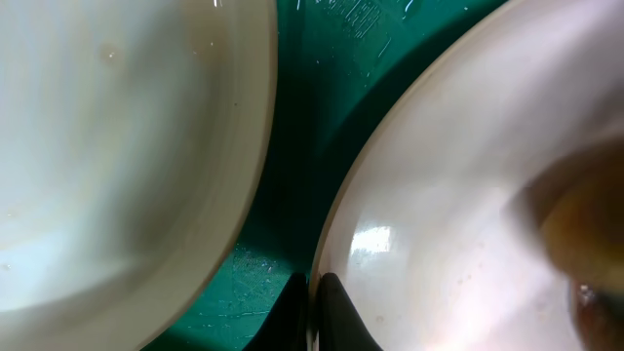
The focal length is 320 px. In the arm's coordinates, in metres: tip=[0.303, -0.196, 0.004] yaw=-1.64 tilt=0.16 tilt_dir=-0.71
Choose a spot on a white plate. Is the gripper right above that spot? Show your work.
White plate: pixel (137, 78)
Where the gripper would land: (308, 271)
Gap right in the picture ≈ -0.043 m
Gap up in the picture ≈ 0.060 m
Picture right, in the arm's axes = (cos(yaw), sin(yaw)) = (cos(-1.64), sin(-1.64)) = (-0.069, -0.998)
Picture up, in the arm's axes = (-sin(yaw), cos(yaw)) = (0.998, -0.069)
Move = gap right × picture right + gap up × picture up = -0.043 × (-0.069, -0.998) + 0.060 × (0.998, -0.069) = (0.063, 0.039) m
New position = tip + move = (0.303, -0.196) + (0.063, 0.039) = (0.366, -0.157) m
Distance to move = √(0.063² + 0.039²) = 0.074 m
Lined up (within 0.02 m)? 0.074 ≥ 0.02, so no
